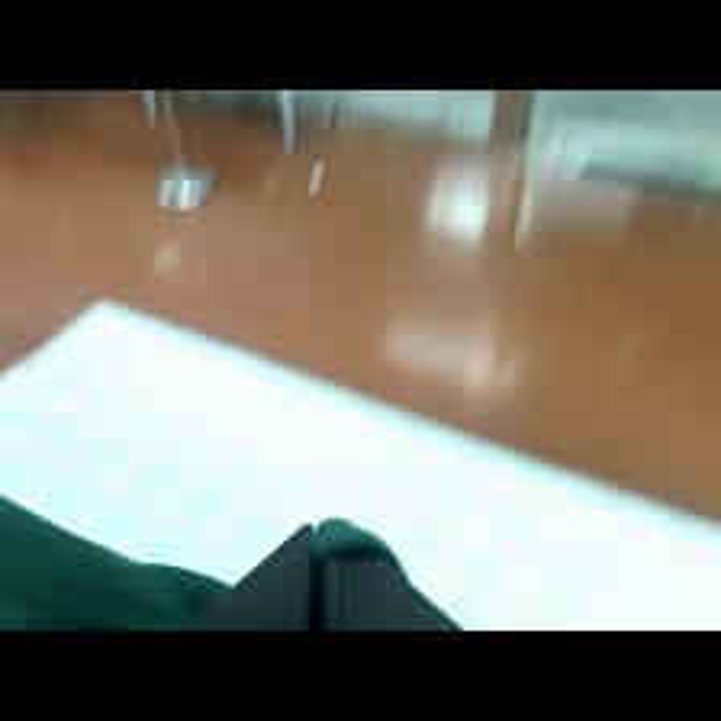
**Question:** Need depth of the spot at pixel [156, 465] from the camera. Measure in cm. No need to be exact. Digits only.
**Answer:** 88

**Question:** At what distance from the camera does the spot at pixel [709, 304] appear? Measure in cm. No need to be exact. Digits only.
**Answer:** 100

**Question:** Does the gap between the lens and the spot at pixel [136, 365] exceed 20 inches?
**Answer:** yes

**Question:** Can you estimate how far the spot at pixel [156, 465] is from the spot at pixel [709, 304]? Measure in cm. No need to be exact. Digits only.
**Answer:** 76

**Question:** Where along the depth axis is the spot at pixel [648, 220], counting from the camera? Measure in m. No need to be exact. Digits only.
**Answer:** 1.14

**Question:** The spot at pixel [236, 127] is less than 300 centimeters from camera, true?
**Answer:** yes

